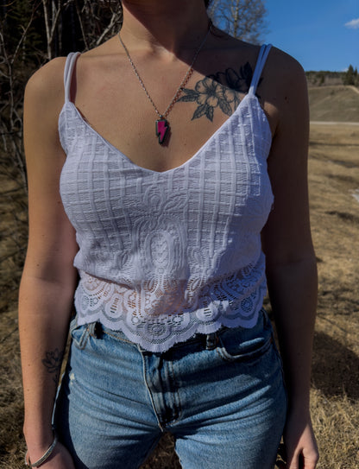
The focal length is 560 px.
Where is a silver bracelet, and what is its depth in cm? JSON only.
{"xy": [42, 457], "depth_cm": 84.6}
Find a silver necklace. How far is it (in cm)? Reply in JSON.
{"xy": [164, 115], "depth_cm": 84.2}
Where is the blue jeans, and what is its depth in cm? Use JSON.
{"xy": [173, 399], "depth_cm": 82.6}
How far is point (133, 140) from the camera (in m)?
0.822
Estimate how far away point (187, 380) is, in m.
0.819
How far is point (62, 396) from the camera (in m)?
0.892
